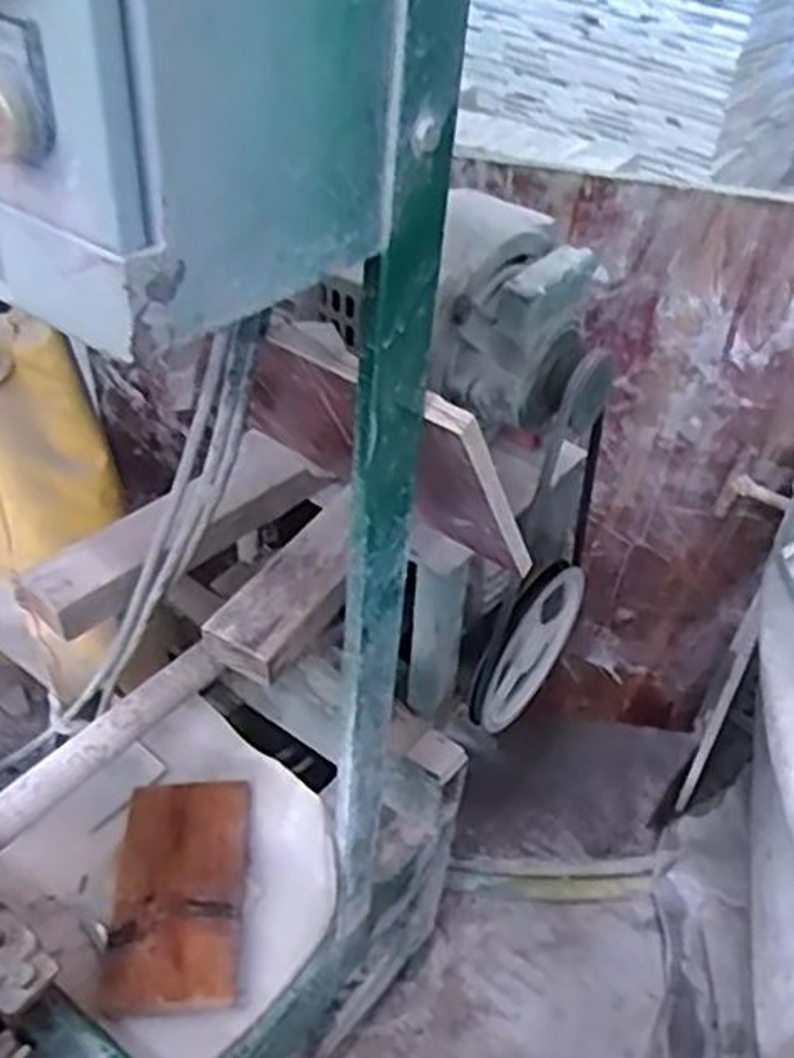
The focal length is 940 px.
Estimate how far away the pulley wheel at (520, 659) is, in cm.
103.4
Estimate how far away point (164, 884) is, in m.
0.927
